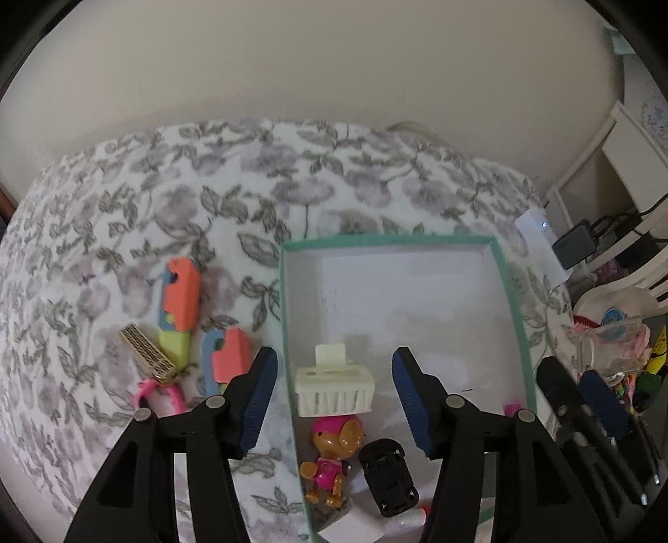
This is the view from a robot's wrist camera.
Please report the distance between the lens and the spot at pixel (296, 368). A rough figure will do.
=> 21 cm.
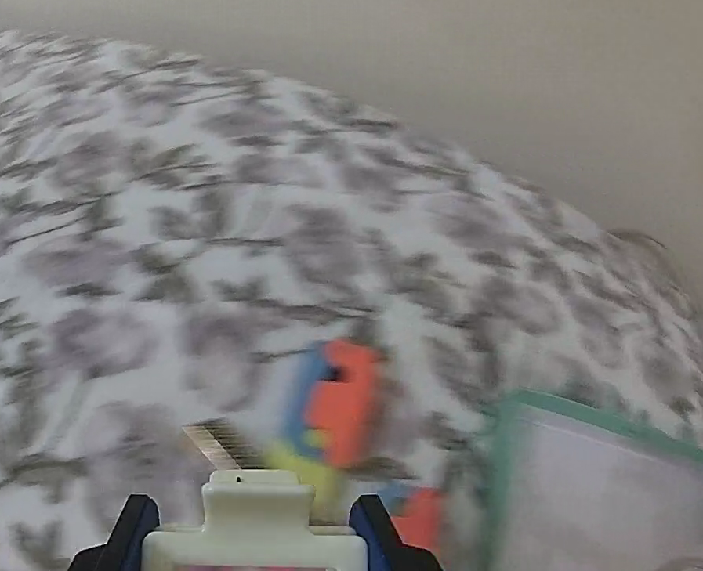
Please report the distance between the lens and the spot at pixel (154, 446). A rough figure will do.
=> 23 cm.
